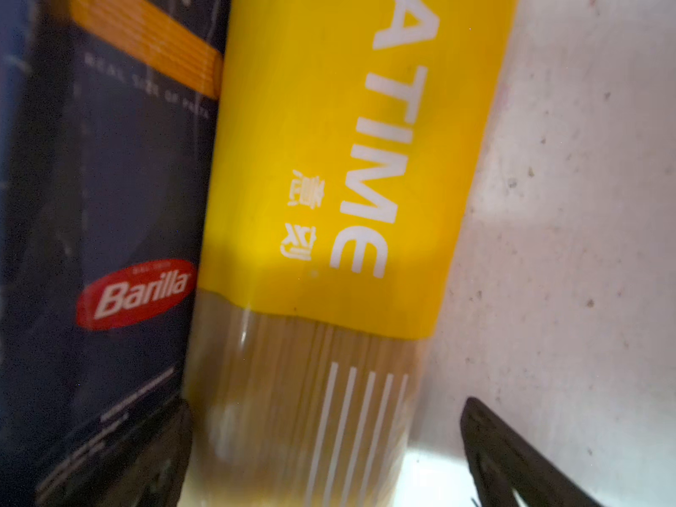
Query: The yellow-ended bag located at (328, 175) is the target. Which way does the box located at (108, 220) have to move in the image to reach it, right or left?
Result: Right
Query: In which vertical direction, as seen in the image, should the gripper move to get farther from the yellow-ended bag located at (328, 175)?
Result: Down
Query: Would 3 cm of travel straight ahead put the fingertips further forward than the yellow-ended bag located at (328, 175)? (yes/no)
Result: Yes
